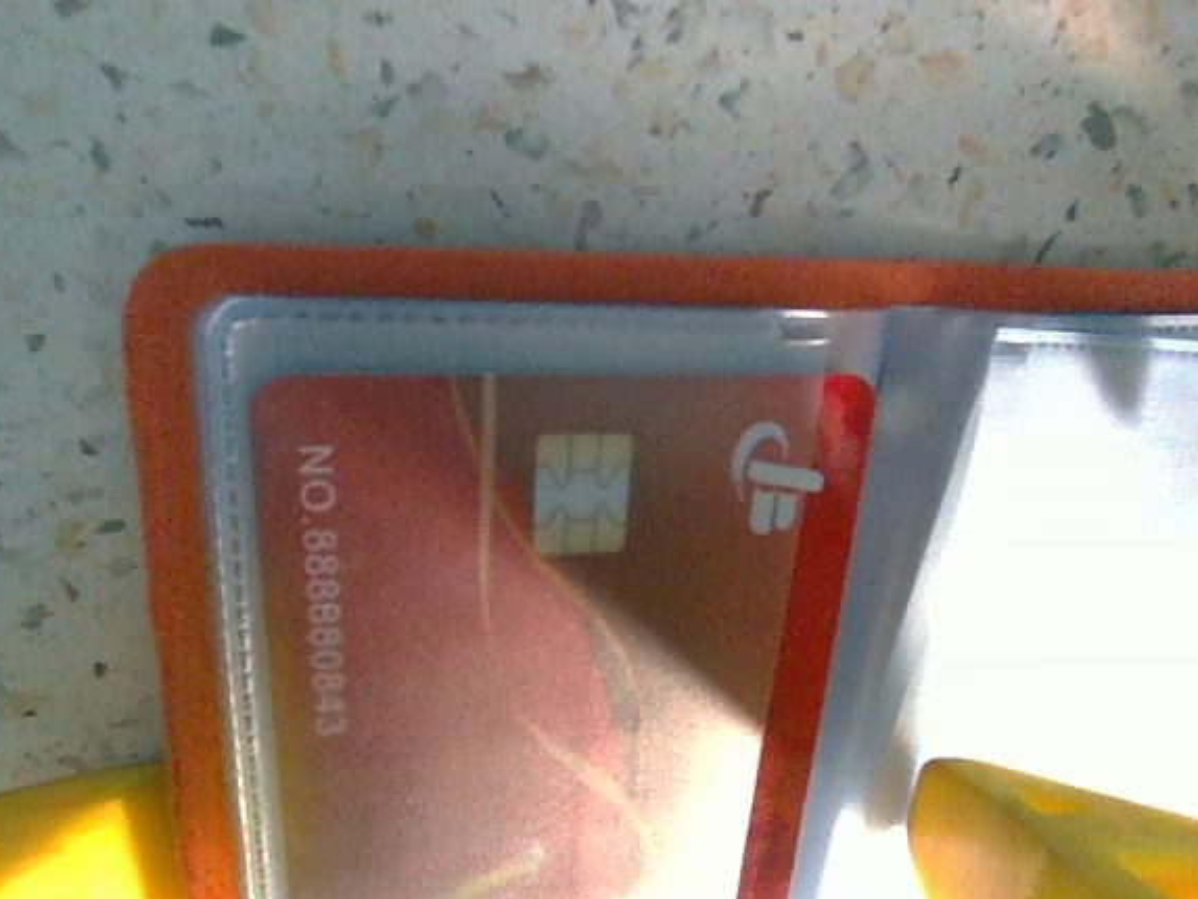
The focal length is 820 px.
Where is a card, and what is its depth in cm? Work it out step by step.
Pixel: (555, 590)
Edge pixels: (272, 690), (819, 687)
Size in pixels = √((819 − 272)² + (690 − 687)²) = 547 px
Real size ≈ 5.5 cm
Depth = focal length × real size ÷ size in pixels = 820 × 5.5 ÷ 547 = 8.2 cm
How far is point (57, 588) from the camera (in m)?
0.080
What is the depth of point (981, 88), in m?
0.080
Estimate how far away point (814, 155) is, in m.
0.079
